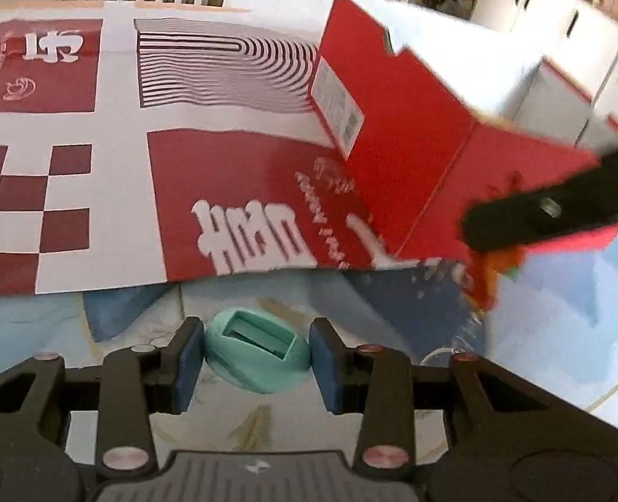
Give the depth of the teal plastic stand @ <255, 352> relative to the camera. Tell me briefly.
138 mm, roughly.
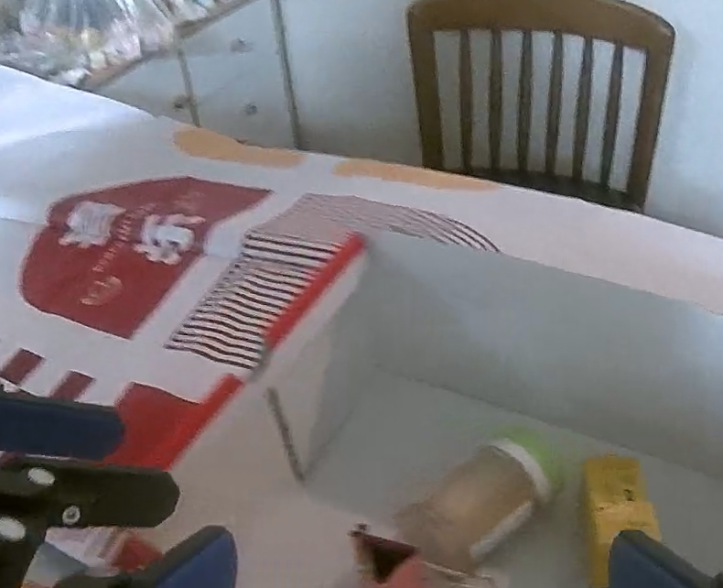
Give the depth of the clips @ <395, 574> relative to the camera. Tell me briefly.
281 mm, roughly.
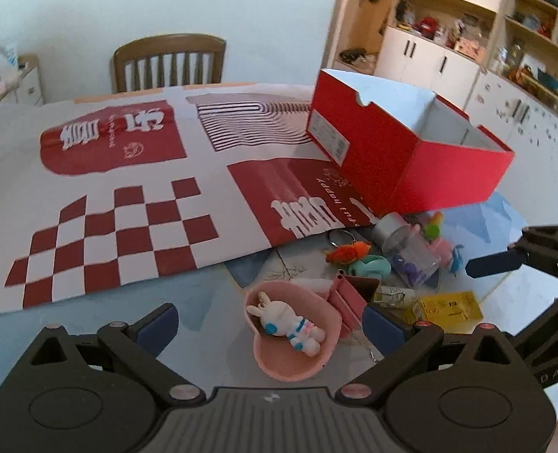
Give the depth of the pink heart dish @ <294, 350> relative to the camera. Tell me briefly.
187 mm, roughly.
